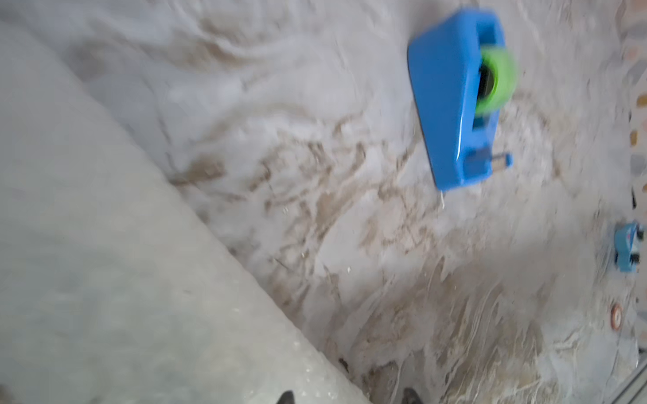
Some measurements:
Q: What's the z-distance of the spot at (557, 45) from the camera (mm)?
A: 375 mm
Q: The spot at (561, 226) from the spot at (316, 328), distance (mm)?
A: 355 mm
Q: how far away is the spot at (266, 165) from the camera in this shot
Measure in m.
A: 0.186 m
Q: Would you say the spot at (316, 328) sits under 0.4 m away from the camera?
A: yes
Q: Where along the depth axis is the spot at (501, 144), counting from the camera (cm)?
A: 30.4 cm
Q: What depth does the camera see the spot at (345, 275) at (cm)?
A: 20.4 cm
